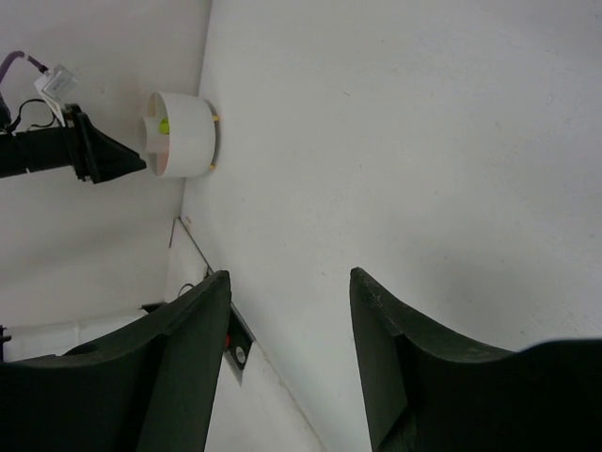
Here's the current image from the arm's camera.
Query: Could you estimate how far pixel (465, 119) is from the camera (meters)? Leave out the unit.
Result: 0.303
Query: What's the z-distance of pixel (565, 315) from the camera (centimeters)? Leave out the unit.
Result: 25.8
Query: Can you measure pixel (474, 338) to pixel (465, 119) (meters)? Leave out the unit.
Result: 0.184
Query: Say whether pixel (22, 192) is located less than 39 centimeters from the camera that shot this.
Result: no
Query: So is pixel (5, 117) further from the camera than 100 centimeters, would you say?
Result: no
